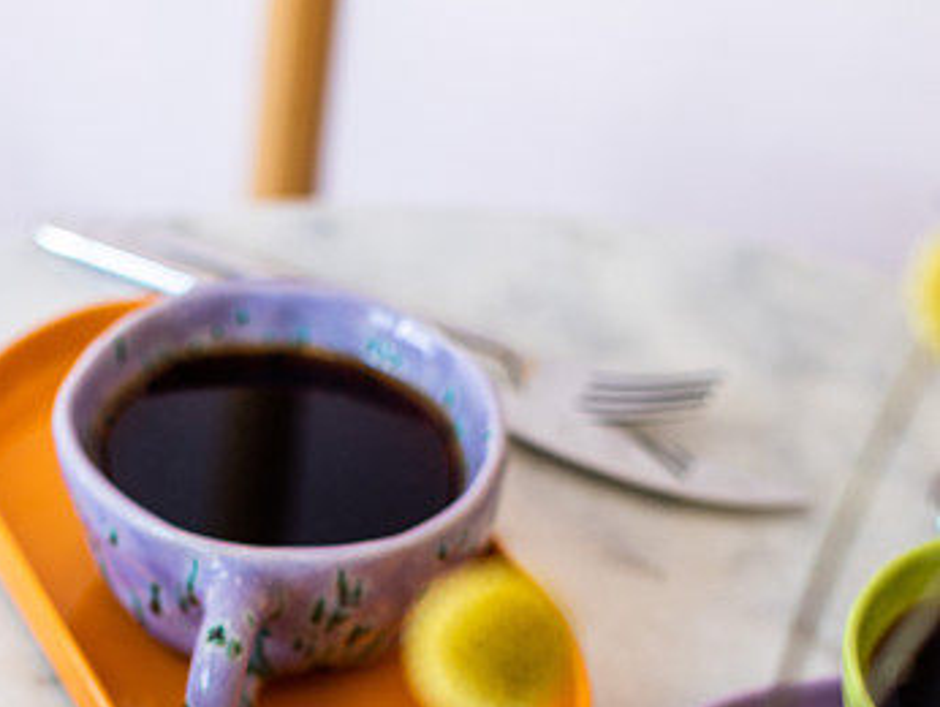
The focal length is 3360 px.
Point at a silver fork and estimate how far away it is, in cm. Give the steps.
Position in the image: (522, 368)
Edge pixels: (39, 227), (702, 406)
Size in pixels = √((702 − 39)² + (406 − 227)²) = 687 px
Physical size ≈ 19.7 cm
Distance = focal length × physical size / size in pixels = 3360 × 19.7 / 687 = 96.3 cm
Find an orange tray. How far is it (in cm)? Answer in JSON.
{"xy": [139, 683], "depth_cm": 83.7}
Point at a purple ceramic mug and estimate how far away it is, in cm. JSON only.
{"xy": [273, 580], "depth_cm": 78.9}
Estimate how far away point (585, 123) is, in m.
1.306
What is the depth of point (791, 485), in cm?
94.0
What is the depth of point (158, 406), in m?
0.851
